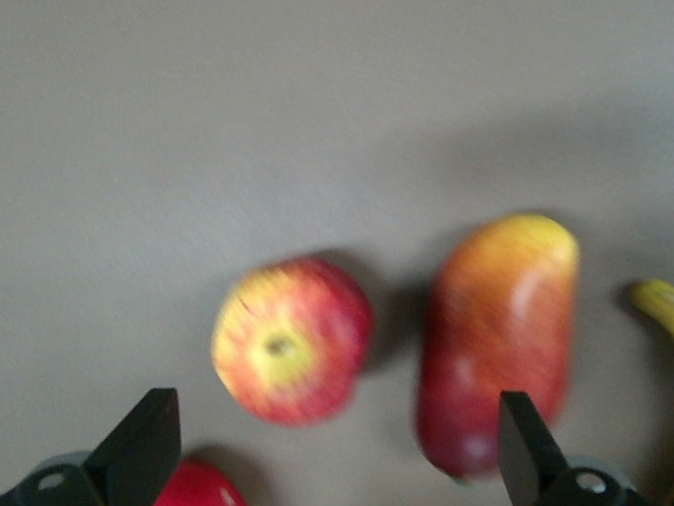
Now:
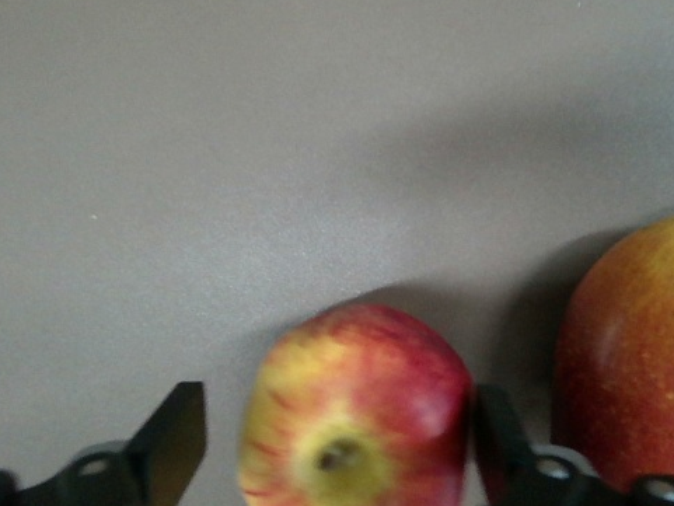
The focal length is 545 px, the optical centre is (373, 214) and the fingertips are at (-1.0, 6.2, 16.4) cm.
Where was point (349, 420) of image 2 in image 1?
[289, 326]
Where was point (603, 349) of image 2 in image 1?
[451, 297]
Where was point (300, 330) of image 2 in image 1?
[263, 268]
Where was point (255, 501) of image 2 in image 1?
[225, 373]
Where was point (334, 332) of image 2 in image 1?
[286, 272]
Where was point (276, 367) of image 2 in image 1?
[245, 290]
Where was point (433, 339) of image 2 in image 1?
[351, 284]
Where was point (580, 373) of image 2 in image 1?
[437, 312]
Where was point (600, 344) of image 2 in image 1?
[450, 294]
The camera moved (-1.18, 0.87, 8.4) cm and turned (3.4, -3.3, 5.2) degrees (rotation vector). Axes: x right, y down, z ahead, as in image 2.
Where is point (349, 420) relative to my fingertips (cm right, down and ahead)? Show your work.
Same point in image 1: (289, 326)
Lens distortion: small
With the camera's turn undone = (289, 326) rotated by (-3.4, 3.3, -5.2) degrees = (332, 365)
Disparity in y = 365 − 420 = -55 px
Pixels from centre = 365 − 214 = 151 px
Depth = (focal length × move down − pixels from centre × move ahead) / disparity = (545 × 0.87 − 151 × 8.4) / (-55) = (474.15 − 1268.4) / (-55) = -794.25 / (-55) = 14.4 cm
Right of the camera = (x − centre x) × depth / focal length = (349 − 373) × 14.4 / 545 = -0.6 cm
Down from the camera = (y − centre y) × depth / focal length = (420 − 214) × 14.4 / 545 = 5.4 cm
Offset = (right, down, depth) − fingertips = (-0.6, 5.4, 14.4) − (-1.0, 6.2, 16.4) = (0.4, -0.8, -2.0) cm
Would the fingertips close on that exact spot? yes
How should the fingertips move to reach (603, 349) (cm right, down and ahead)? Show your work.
Same point in image 1: (451, 297)
Lens distortion: small
With the camera's turn undone = (451, 297) rotated by (-3.4, 3.3, -5.2) degrees = (493, 322)
Disparity in x = 493 − 603 = -110 px
Pixels from centre = 493 − 373 = 120 px
Depth = (focal length × move right − pixels from centre × move ahead) / disparity = (545 × (-1.18) − 120 × 8.4) / (-110) = (-643.1 − 1008) / (-110) = -1651.1 / (-110) = 15.0 cm
Right of the camera = (x − centre x) × depth / focal length = (603 − 373) × 15.0 / 545 = 6.3 cm
Down from the camera = (y − centre y) × depth / focal length = (349 − 214) × 15.0 / 545 = 3.7 cm
Offset = (right, down, depth) − fingertips = (6.3, 3.7, 15.0) − (-1.0, 6.2, 16.4) = (7.3, -2.5, -1.4) cm
Would the fingertips close on that exact spot? no
